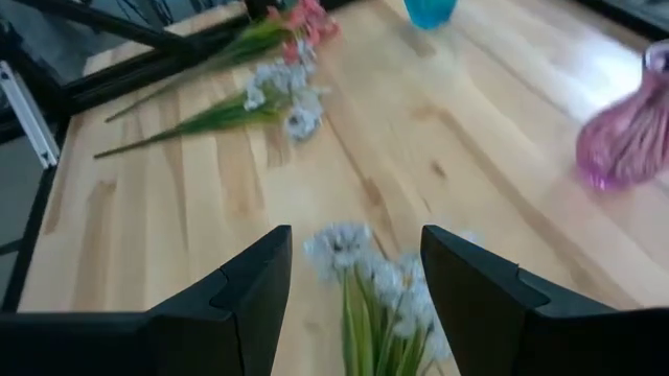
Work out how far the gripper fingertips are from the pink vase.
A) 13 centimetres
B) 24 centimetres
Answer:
B
